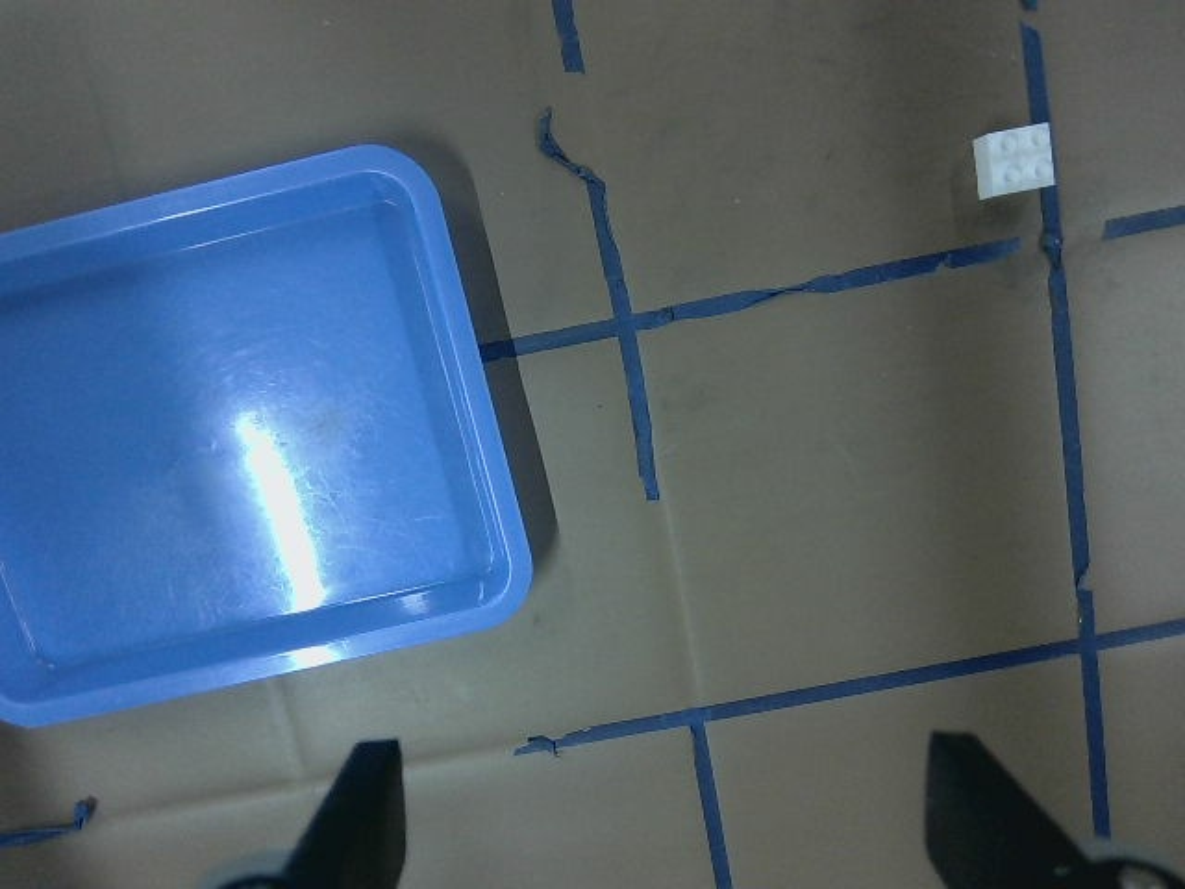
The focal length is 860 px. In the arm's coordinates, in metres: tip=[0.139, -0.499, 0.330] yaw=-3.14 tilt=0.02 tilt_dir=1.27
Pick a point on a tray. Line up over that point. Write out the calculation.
Tray: at (239, 428)
Spot straight below the gripper: (621, 472)
Offset right in the image ≈ -0.216 m
Offset up in the image ≈ 0.029 m
Image right, in the arm's axes = (cos(yaw), sin(yaw)) = (cos(-3.14), sin(-3.14)) = (-1.000, -0.002)
Image up, in the arm's axes = (-sin(yaw), cos(yaw)) = (0.002, -1.000)
Move = offset right × image right + offset up × image up = -0.216 × (-1.000, -0.002) + 0.029 × (0.002, -1.000) = (0.216, -0.029) m
New position = tip + move = (0.139, -0.499) + (0.216, -0.029) = (0.355, -0.528) m
Distance to move = √(0.216² + (-0.029)²) = 0.218 m
Lined up before moving (within 0.02 m)? 0.218 ≥ 0.02, so no
